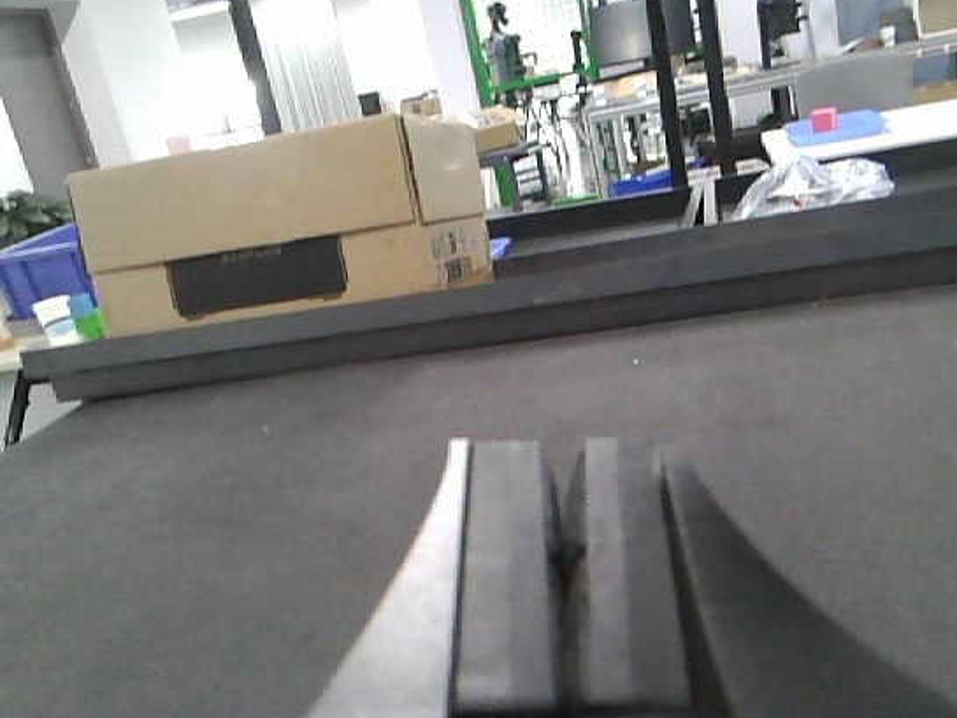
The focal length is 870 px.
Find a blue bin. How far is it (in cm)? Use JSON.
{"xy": [41, 269], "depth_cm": 174.8}
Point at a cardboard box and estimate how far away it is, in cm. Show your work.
Pixel: (364, 209)
Endpoints: (85, 253), (481, 191)
Apparent span = sqrt((481 - 85)^2 + (253 - 191)^2) = 401 px
Actual span: about 50.6 cm
Depth = focal length * actual span / apparent span = 870 * 50.6 / 401 = 109.8 cm
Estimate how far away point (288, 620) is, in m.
0.577
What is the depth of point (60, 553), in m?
0.736
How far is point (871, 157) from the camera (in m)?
1.703
